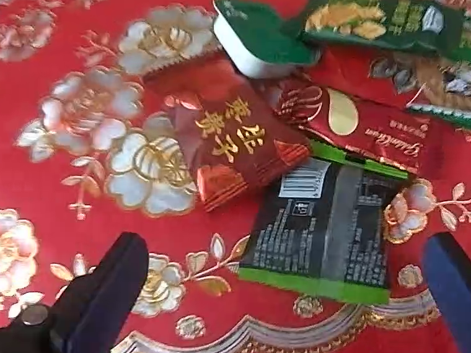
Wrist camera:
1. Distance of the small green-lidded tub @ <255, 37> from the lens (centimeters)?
Approximately 18.0 cm.
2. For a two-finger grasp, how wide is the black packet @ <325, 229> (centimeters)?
Best guess: 5.4 cm.
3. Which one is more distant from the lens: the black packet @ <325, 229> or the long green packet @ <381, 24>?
The long green packet.
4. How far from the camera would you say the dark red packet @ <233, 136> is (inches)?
6.4 in, roughly.
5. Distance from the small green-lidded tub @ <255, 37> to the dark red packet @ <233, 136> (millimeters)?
Estimated: 51 mm.
